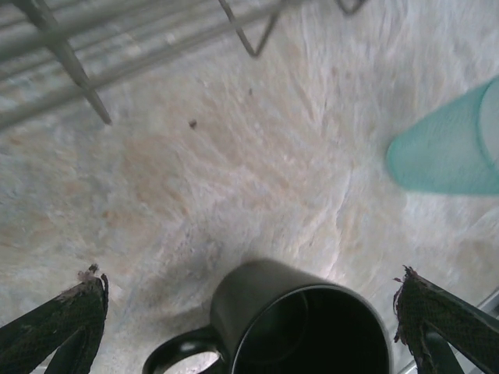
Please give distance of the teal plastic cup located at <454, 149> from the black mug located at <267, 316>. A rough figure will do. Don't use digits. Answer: One hundred seventy-one millimetres.
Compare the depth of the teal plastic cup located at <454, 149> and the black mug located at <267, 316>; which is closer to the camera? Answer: The teal plastic cup.
